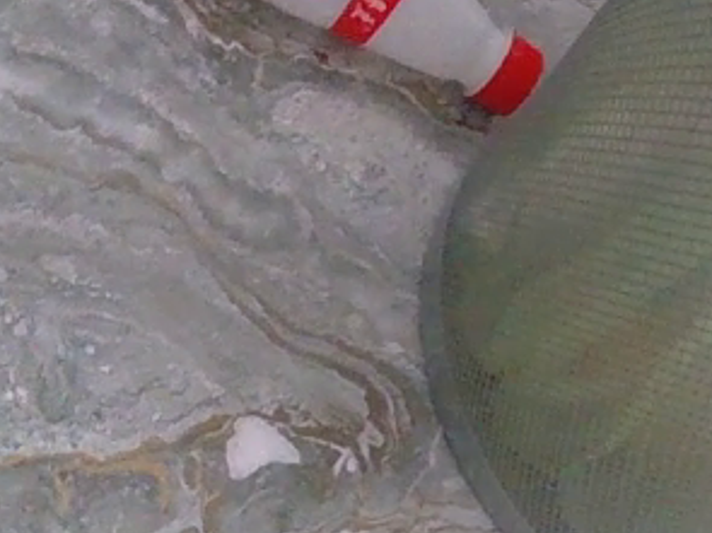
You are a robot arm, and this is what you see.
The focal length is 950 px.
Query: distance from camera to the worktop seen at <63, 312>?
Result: approx. 0.284 metres
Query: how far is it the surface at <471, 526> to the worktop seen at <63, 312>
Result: approx. 0.138 metres
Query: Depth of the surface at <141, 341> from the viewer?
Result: approx. 0.289 metres
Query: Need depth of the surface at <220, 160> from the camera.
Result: approx. 0.323 metres
